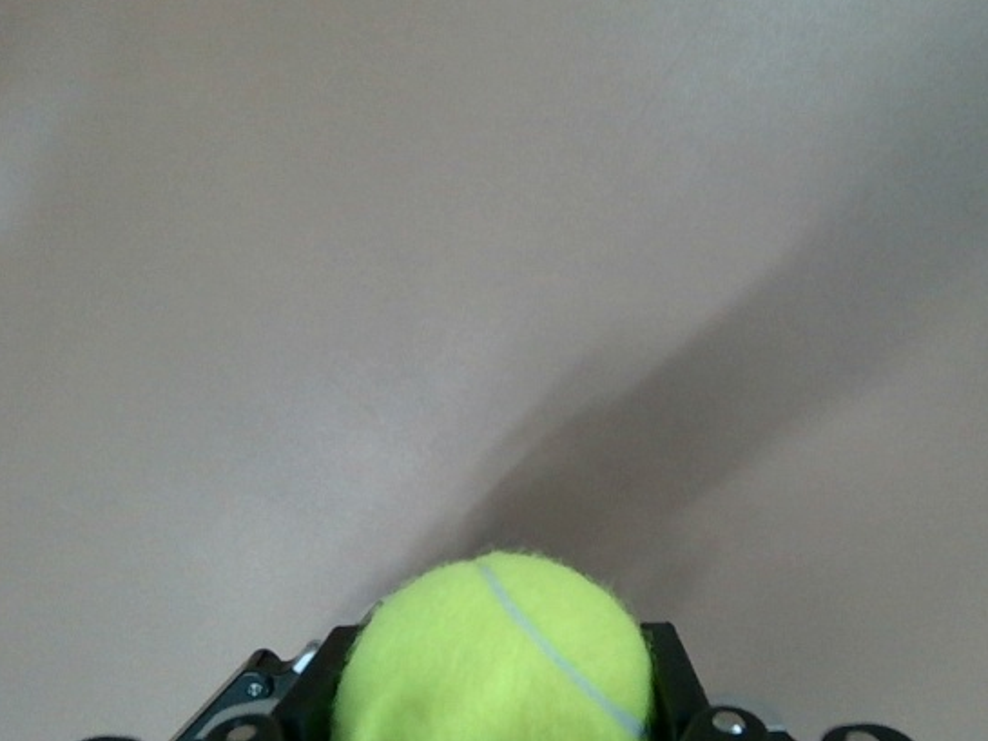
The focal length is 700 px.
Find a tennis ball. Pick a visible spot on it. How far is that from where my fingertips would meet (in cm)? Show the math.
Where the fingertips would meet: at (503, 651), depth ≈ 16.4 cm
Tennis ball: at (492, 709), depth ≈ 11.5 cm
Forward = object depth − fingertip depth = 11.5 − 16.4 = -4.9 cm
Right of the fingertips ≈ 0.1 cm
Down from the fingertips ≈ -0.8 cm
Total distance = √(forward² + right² + down²) = √((-4.9)² + 0.1² + (-0.8)²) = 5.0 cm
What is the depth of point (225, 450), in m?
0.451
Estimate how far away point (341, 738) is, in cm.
12.1
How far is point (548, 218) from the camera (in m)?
0.374
